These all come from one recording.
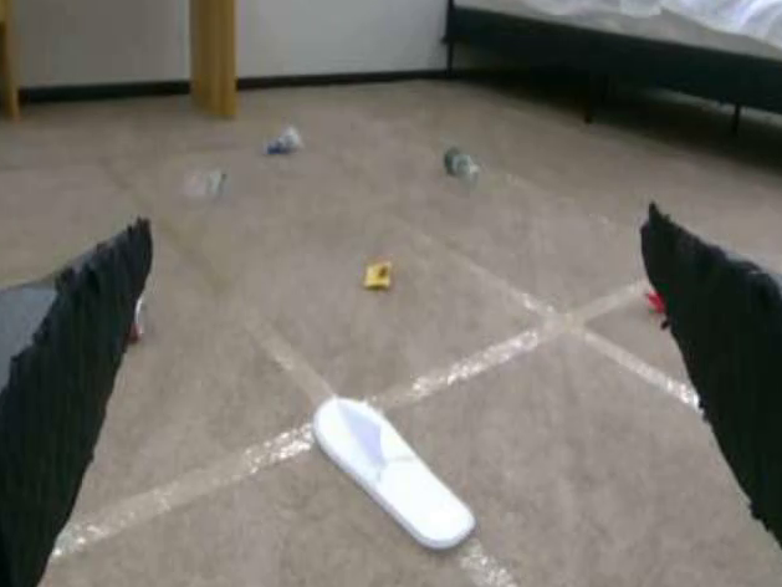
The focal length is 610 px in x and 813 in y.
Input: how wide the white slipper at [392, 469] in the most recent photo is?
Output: 3.5in or so.
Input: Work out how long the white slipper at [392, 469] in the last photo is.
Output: Best guess, 10.8in.
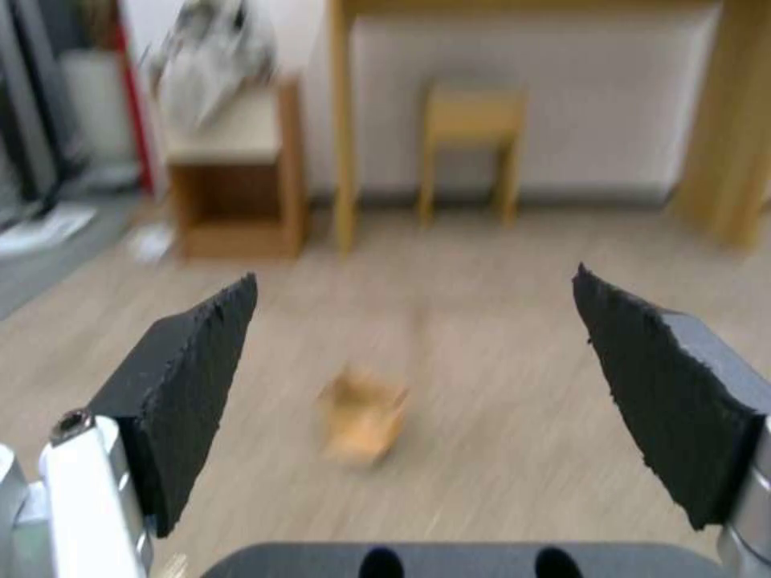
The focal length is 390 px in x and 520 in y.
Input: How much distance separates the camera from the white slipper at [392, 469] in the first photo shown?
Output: That's 32.2in.
